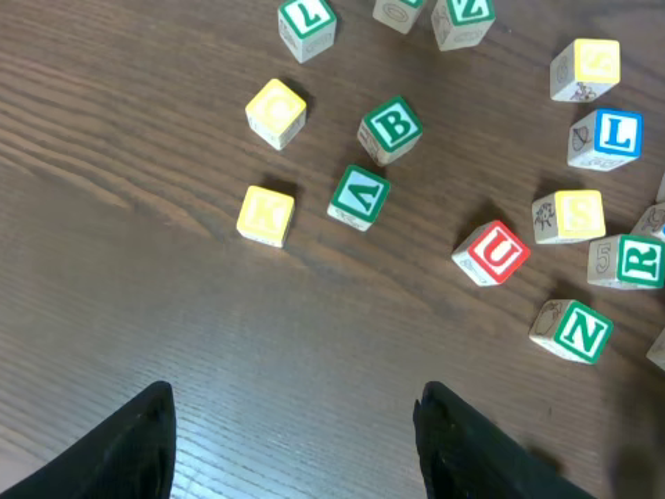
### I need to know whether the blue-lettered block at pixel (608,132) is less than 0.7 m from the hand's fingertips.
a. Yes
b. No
a

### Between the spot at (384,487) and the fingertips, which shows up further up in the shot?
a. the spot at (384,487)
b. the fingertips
b

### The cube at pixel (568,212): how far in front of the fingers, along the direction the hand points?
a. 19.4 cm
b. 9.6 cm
a

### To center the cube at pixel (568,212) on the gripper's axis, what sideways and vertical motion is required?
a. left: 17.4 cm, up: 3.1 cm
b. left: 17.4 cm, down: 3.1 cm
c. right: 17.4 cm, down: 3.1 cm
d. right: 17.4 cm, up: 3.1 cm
c

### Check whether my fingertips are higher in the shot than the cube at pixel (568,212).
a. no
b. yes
a

